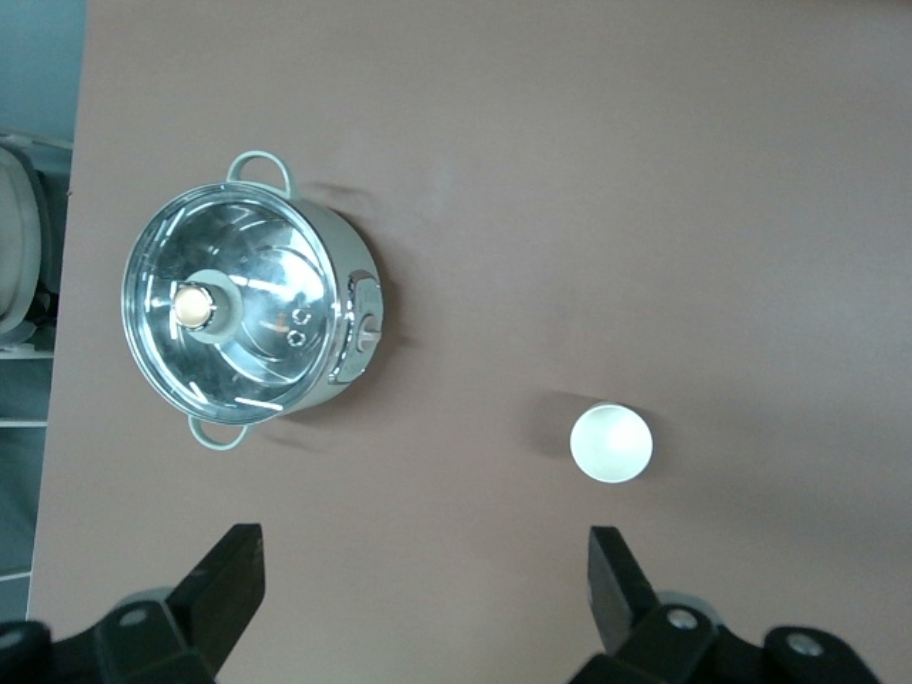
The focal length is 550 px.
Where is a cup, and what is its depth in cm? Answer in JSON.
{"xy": [609, 438], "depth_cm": 55.1}
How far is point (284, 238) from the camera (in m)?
0.603
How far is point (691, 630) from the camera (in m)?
0.101
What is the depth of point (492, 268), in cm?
62.8
